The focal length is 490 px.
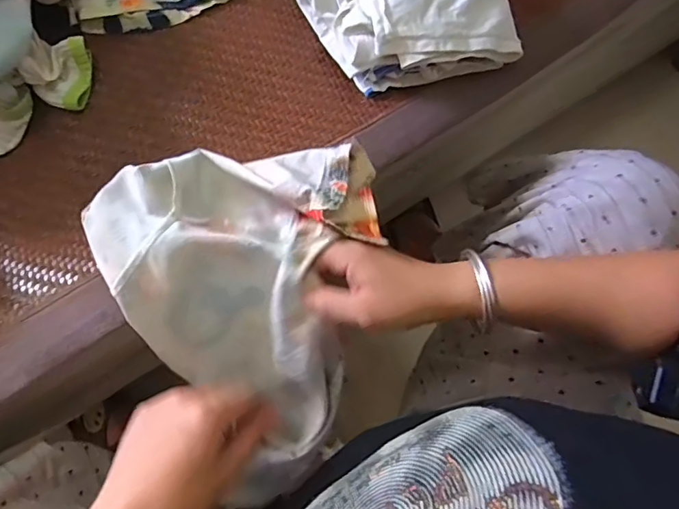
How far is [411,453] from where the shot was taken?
11.45 inches

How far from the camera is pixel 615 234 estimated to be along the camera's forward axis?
0.436 metres

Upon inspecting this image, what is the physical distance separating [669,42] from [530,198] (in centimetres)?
66.8

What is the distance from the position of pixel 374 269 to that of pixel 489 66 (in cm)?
28.0

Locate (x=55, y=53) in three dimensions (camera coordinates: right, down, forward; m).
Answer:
(-0.281, -0.197, 0.438)

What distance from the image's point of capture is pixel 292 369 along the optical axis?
16.41 inches

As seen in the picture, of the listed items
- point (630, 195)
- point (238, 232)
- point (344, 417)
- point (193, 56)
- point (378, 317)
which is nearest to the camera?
point (378, 317)

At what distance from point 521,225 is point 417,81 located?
0.175m

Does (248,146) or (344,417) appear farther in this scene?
(344,417)

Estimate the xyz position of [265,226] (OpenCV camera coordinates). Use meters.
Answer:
(-0.063, -0.025, 0.406)

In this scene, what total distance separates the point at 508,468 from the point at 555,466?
0.020m

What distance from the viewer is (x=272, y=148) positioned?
0.451 m

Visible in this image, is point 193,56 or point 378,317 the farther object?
point 193,56

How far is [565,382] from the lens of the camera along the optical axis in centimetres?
44.7

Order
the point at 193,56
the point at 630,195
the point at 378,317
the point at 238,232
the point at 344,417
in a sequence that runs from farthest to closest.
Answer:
the point at 344,417
the point at 193,56
the point at 630,195
the point at 238,232
the point at 378,317

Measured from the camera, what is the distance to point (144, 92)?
0.462 metres

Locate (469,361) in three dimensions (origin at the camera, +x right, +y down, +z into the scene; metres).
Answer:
(0.119, 0.098, 0.500)

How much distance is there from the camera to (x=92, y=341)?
1.217 ft

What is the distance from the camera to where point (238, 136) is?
456mm

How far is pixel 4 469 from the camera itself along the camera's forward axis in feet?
1.267

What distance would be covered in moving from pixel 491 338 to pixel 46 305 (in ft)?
1.258

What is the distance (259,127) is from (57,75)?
0.686 feet

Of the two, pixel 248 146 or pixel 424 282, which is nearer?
pixel 424 282
